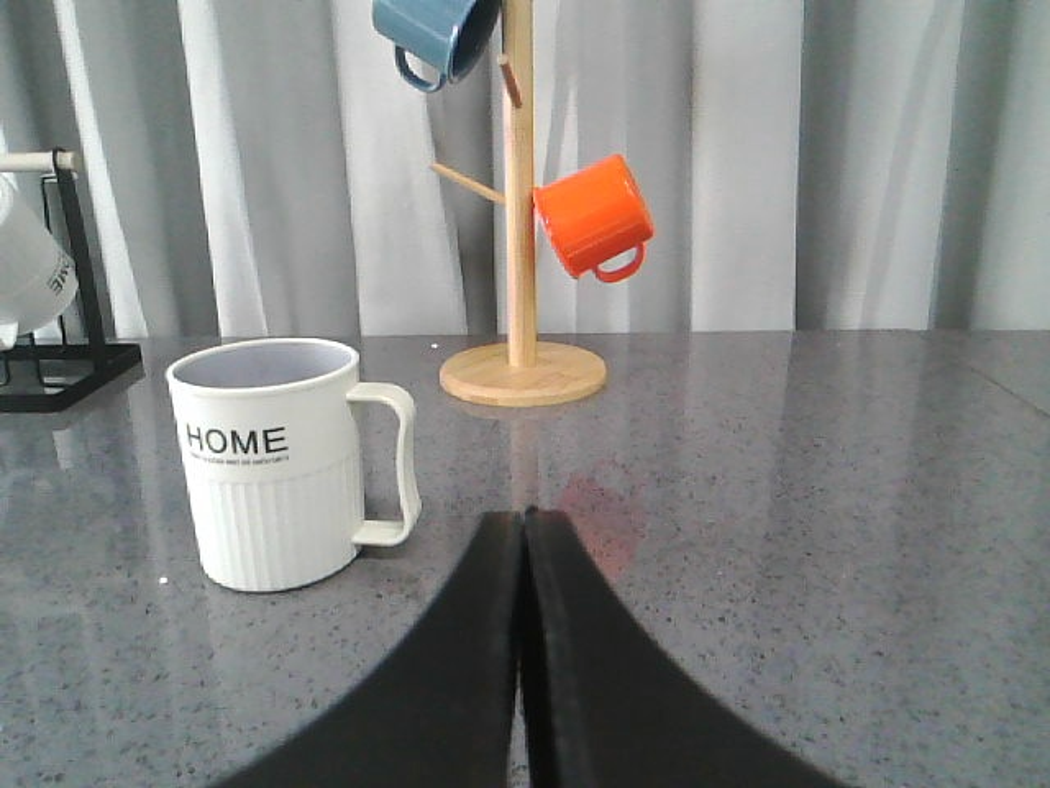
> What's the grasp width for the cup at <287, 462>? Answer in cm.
Approx. 10.0 cm
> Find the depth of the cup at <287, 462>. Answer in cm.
Approx. 34.2 cm
